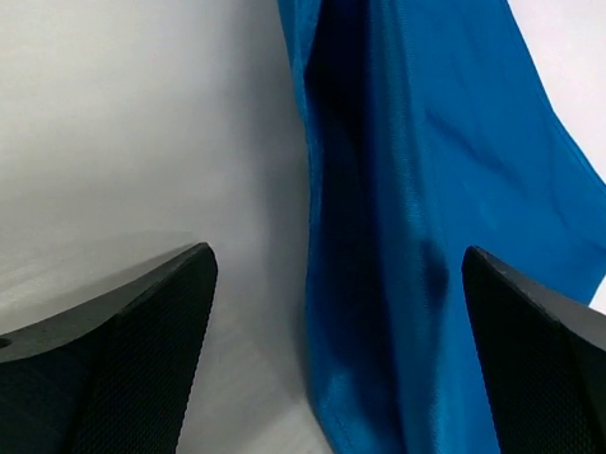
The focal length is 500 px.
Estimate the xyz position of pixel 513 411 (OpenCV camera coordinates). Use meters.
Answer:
(0.048, 0.042, 0.112)

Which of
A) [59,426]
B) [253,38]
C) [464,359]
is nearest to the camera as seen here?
[59,426]

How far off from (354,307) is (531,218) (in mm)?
146

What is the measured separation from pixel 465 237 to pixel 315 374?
104 mm

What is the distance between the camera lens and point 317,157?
0.16 metres

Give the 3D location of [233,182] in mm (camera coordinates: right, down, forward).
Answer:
(-23, -15, 166)

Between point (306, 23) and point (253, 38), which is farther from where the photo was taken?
point (253, 38)

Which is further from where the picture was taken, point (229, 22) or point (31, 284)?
point (229, 22)

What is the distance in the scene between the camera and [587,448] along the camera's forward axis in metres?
0.08

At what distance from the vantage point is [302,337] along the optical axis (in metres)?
0.17

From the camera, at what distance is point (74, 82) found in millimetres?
141

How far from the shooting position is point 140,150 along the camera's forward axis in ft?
0.49

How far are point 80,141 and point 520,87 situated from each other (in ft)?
0.82

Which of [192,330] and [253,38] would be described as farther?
[253,38]

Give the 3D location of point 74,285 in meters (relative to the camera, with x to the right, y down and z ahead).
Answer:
(-0.059, 0.015, 0.135)

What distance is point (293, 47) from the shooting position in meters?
0.13

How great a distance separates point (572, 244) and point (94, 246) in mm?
264

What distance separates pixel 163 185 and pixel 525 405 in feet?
0.37

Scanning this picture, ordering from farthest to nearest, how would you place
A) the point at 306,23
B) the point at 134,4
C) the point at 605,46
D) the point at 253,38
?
the point at 605,46
the point at 253,38
the point at 134,4
the point at 306,23

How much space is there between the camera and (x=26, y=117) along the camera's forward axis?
0.437 feet

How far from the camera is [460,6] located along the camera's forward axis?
0.26 metres

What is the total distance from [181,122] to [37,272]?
0.195 feet

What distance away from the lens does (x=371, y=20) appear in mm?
124
